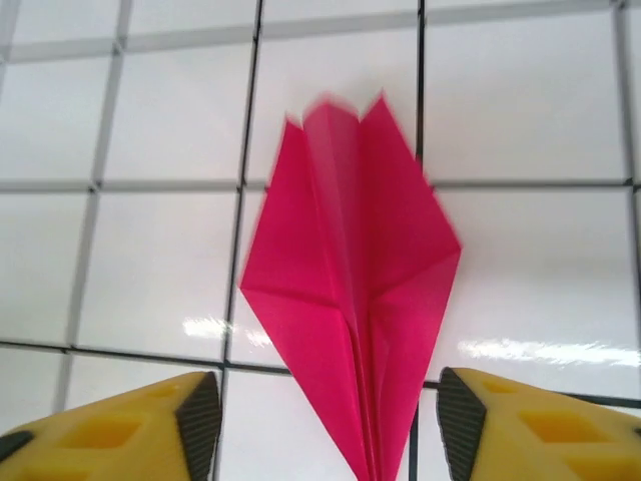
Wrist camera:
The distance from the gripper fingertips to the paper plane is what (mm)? 91
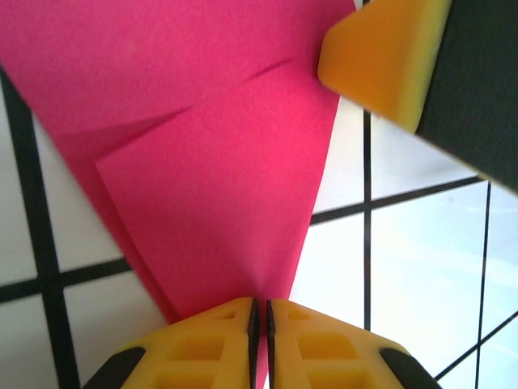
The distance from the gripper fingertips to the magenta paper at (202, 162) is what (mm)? 47
